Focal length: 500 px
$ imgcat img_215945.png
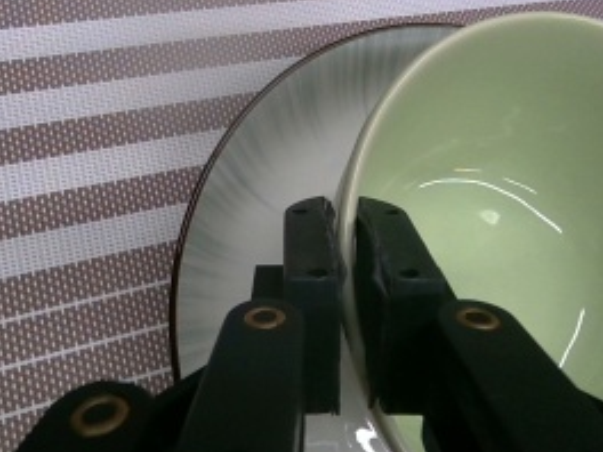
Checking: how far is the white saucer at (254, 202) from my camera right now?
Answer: 148 mm
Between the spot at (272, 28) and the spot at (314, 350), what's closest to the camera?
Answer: The spot at (314, 350)
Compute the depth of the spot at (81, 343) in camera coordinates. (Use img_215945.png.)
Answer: 144 mm
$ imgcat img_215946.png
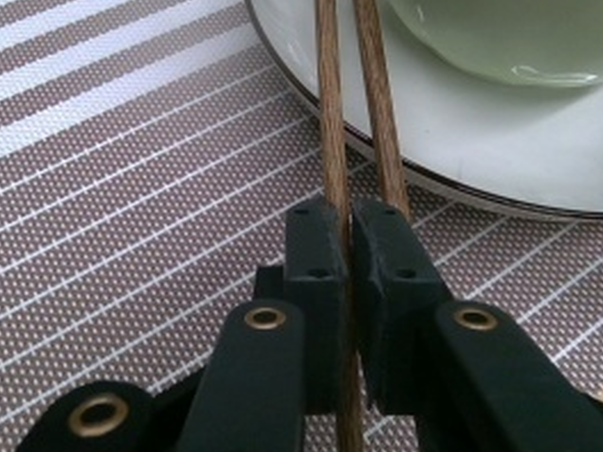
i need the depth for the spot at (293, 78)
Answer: 114 mm
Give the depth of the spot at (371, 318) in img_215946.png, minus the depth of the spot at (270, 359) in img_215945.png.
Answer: 22 mm
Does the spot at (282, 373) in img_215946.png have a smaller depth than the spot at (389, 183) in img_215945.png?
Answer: Yes
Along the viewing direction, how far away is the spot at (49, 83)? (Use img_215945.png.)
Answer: 156 mm
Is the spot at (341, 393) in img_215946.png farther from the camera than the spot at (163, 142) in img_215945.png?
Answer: No
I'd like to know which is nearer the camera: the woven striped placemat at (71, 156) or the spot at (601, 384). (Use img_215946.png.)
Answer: The spot at (601, 384)
